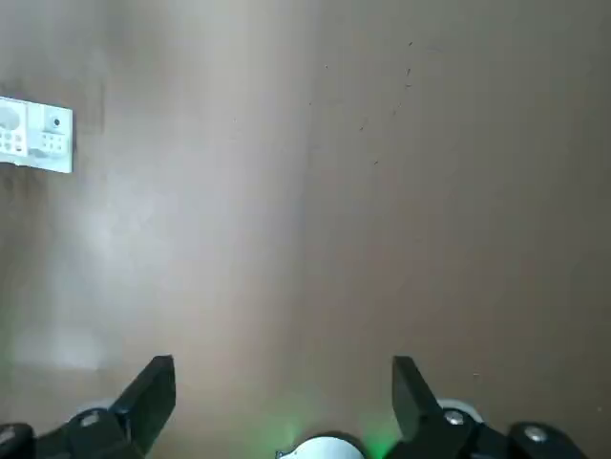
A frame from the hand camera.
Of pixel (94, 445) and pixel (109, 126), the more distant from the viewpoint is pixel (109, 126).
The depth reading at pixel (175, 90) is 550 mm.
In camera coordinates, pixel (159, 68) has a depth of 545 mm.
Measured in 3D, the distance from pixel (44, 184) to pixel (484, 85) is 695 mm.
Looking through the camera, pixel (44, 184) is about 595 mm away.
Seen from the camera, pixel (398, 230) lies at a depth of 579 mm.
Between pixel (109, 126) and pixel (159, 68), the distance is 121 mm.
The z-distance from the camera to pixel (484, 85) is 524 mm.
